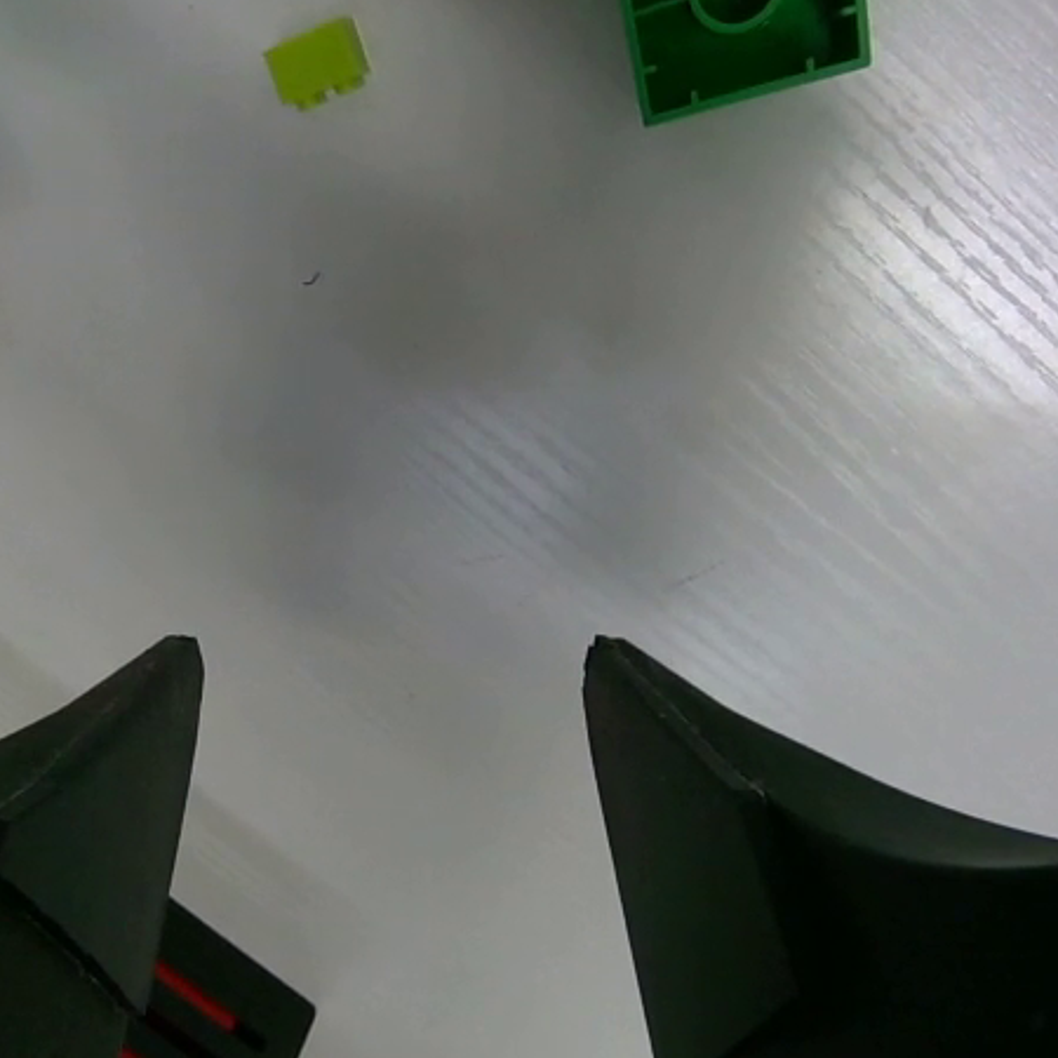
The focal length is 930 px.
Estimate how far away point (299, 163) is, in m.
0.178
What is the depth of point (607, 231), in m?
0.168
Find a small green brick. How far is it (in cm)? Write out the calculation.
Pixel: (320, 62)
Edges: (277, 83), (361, 47)
Apparent size = √((361 − 277)² + (83 − 47)²) = 91 px
True size ≈ 1.7 cm
Depth = focal length × true size ÷ apparent size = 930 × 1.7 ÷ 91 = 17.4 cm
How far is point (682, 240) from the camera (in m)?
0.165
